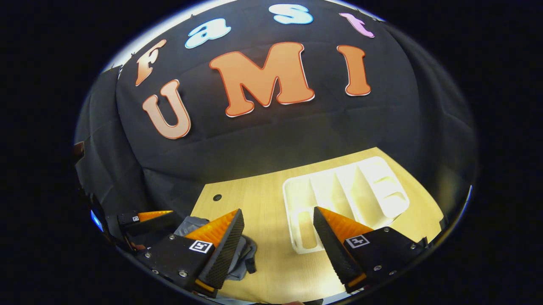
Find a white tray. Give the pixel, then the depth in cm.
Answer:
(377, 186), 29.4 cm

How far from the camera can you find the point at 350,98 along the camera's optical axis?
48.2cm

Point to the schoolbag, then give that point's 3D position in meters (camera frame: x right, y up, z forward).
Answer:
(244, 254), at (-0.085, -0.343, 0.307)

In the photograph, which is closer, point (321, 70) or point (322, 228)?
point (322, 228)

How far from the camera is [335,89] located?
459 mm

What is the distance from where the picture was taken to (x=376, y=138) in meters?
0.629

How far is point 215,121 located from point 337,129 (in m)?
0.557

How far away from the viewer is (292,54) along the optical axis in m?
0.367

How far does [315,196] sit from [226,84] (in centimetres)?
56.7

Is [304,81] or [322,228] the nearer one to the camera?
[322,228]

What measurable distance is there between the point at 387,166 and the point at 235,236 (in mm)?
453

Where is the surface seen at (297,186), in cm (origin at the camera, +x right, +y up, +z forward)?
(7.8, -10.9, 41.3)

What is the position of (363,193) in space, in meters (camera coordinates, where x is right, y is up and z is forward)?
(0.291, -0.138, 0.348)

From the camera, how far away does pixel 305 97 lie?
48.4cm

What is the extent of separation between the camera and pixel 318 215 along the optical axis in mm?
136

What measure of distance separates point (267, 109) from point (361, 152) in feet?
1.991

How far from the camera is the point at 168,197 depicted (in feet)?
2.090

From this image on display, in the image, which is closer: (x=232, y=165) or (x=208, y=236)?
(x=208, y=236)

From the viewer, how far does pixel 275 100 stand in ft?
1.610
